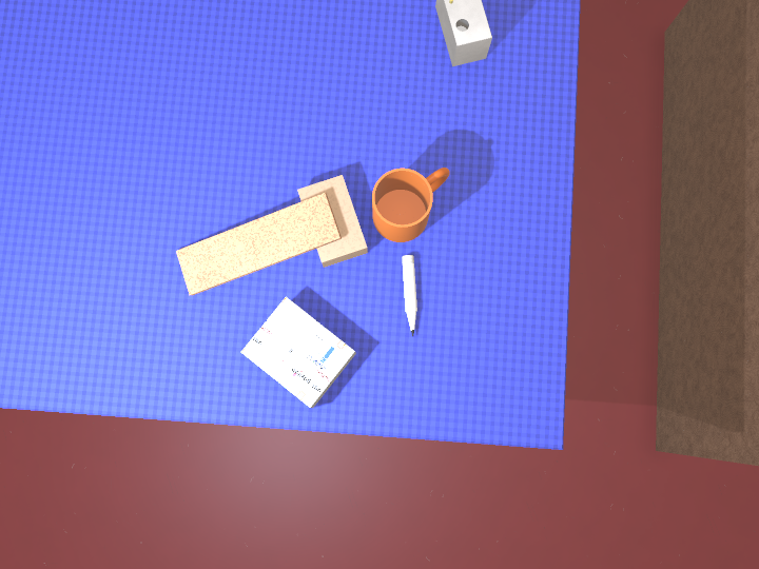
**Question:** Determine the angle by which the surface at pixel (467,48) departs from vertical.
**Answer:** about 1 degree

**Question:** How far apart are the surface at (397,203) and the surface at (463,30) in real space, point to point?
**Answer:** about 0.232 meters

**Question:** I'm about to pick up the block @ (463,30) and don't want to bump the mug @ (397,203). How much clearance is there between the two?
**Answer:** about 0.153 meters

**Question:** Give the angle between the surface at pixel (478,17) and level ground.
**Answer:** about 0 degrees

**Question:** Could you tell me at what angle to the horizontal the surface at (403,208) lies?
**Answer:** about 0 degrees

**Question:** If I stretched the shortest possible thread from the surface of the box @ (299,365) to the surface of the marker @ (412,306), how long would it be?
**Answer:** about 0.072 meters

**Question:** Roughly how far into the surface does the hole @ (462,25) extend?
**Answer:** about 0.019 meters

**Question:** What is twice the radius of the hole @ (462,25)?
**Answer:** about 0.016 meters

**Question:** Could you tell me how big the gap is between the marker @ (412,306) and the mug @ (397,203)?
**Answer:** about 0.019 meters

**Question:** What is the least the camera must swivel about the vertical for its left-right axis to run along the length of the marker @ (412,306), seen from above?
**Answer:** about 87 degrees

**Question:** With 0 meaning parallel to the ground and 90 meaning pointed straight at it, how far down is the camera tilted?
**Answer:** about 81 degrees

